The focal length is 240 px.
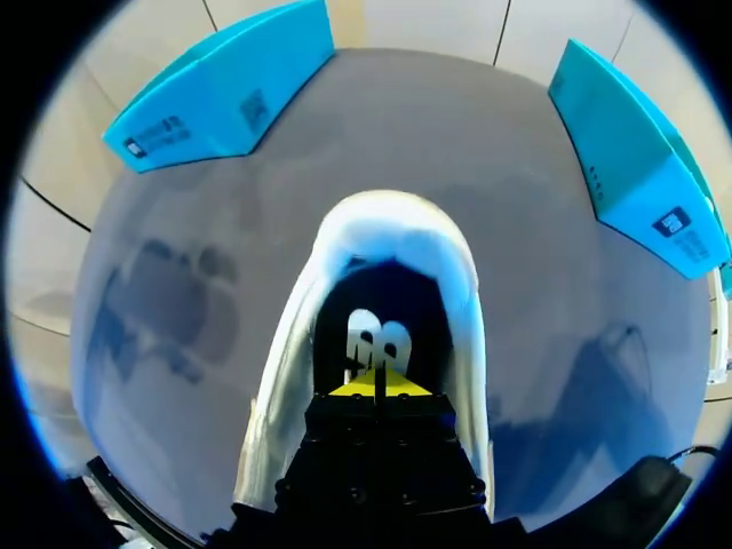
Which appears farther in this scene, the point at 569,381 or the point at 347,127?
the point at 347,127

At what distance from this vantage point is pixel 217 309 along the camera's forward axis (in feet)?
0.583

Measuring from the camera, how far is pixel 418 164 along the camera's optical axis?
20.6cm

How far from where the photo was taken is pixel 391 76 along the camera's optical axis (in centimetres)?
25.8

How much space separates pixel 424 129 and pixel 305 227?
6.43 inches

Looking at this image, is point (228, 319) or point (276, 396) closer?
point (276, 396)

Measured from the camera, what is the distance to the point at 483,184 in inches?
7.80

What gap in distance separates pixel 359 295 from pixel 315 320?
0.021 metres

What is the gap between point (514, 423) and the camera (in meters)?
0.144

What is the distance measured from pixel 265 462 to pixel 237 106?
29.6cm

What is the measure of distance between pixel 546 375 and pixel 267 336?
0.743 ft

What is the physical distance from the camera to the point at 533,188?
0.647ft

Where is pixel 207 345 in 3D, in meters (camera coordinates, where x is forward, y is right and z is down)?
(0.169, -0.156, 0.058)

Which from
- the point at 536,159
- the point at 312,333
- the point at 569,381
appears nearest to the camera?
the point at 312,333

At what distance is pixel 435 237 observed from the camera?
0.064 meters

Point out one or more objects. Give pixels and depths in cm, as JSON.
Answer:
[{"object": "dark insole", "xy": [380, 339], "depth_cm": 10.5}]

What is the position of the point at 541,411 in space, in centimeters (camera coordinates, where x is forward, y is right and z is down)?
(14.4, 13.1, 10.6)

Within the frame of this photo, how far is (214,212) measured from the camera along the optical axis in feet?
0.675
